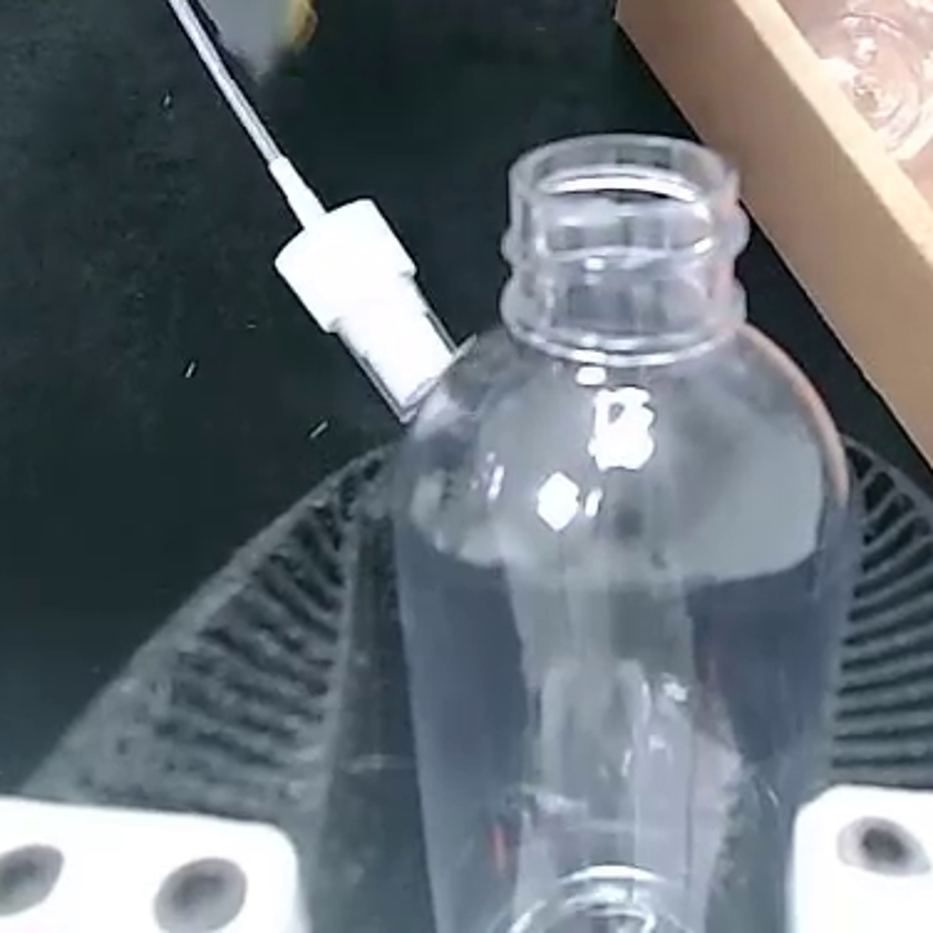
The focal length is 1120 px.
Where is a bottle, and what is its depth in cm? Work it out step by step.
Position in the image: (621, 475)
Edges: (398, 534), (837, 534)
Span in pixels = 837 - 398 = 439 px
True span ≈ 5.0 cm
Depth = focal length * true span / span in pixels = 1120 * 5.0 / 439 = 12.8 cm
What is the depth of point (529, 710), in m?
0.124
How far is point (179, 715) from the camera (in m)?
0.108
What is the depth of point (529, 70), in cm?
24.6
